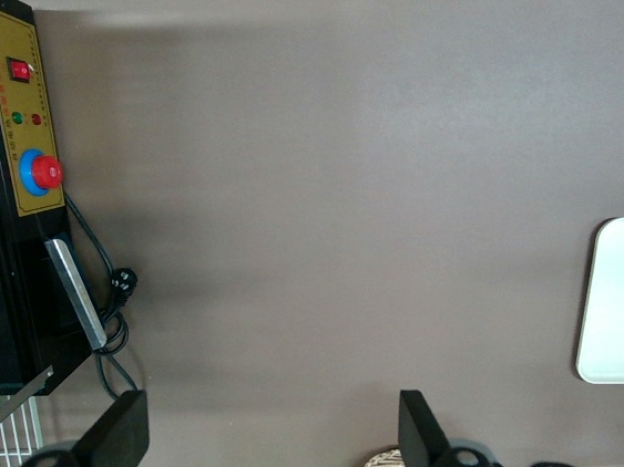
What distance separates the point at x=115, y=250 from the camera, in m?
Its depth is about 0.615m.
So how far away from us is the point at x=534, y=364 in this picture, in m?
Roughly 0.651m.
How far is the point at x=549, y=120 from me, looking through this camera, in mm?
The depth is 572mm.
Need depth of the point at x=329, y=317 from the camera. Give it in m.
Somewhere near 0.637m.
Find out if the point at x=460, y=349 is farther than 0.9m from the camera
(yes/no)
no
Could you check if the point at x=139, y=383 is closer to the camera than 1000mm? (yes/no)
yes
